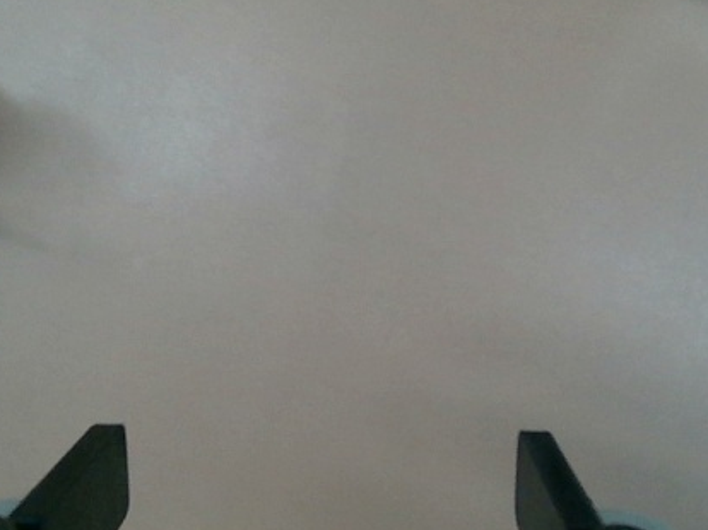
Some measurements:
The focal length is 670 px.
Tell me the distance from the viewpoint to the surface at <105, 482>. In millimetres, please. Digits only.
143
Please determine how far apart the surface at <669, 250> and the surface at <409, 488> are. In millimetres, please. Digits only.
306
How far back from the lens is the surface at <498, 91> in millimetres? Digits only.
566
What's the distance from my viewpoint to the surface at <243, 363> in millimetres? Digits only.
588
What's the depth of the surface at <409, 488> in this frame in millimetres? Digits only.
590
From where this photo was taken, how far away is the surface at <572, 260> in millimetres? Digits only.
573
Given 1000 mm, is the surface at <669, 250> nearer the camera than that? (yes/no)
Yes.
